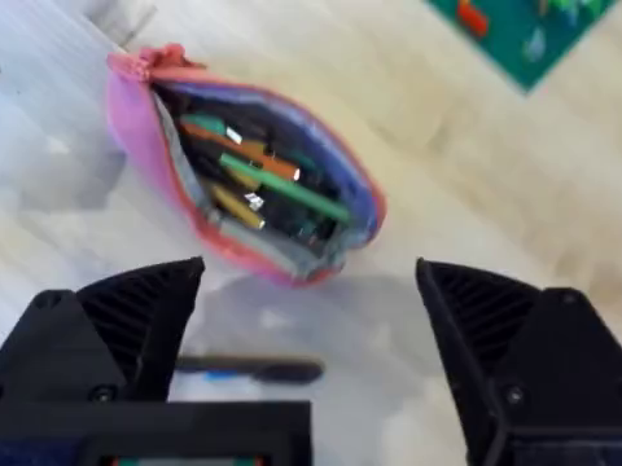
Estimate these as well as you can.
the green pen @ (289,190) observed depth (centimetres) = 35
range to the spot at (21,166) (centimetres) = 37
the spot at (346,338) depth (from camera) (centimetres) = 38
